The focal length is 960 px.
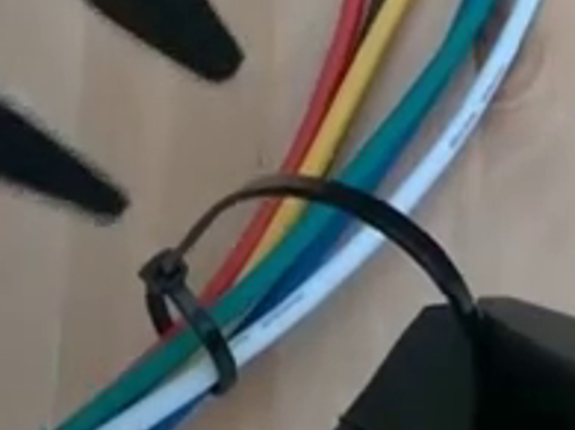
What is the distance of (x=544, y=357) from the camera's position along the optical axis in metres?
0.078

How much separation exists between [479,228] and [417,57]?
0.134 ft

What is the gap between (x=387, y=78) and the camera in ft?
0.677

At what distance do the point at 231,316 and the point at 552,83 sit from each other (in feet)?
0.271

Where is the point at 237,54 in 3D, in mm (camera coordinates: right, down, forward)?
(-6, -21, 124)

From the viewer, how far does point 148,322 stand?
7.88 inches

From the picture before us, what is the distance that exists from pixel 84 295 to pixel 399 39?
0.087 metres

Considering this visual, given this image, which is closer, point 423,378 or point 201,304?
point 423,378

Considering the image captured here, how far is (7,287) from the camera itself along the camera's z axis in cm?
20.8

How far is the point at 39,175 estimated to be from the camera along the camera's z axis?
0.378ft

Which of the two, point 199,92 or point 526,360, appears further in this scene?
point 199,92

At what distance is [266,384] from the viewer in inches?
7.54

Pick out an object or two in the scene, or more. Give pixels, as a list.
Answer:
- thin black ziptie (373, 213)
- cables (437, 48)

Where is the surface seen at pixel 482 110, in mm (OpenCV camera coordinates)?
(41, -22, 197)

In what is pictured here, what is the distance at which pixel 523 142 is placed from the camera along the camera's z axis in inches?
7.72

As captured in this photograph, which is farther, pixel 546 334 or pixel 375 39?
pixel 375 39

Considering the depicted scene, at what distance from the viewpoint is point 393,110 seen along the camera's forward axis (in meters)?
0.202
